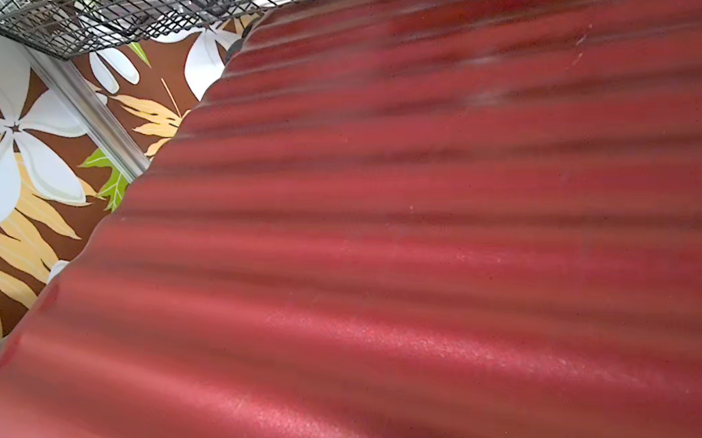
**Question:** Given 70 millimeters, is point (607, 78) nearer the camera than that?
**Answer:** no

**Question:** How far away from the viewer does point (572, 29) sit?
**Answer:** 184 millimeters

**Question:** distance from camera to point (420, 339)?
**Answer:** 134 millimeters

**Question:** Give me the range from the camera to point (688, 3).
**Answer:** 169 millimeters

**Question:** distance from camera to point (395, 104)?
**Answer:** 200 millimeters

**Question:** Looking at this photo, would you say point (179, 345) is nearer to the camera than point (221, 205)?
**Answer:** yes

**Question:** For the log: distance between point (420, 339) and point (688, 3)?
**Answer:** 146 millimeters

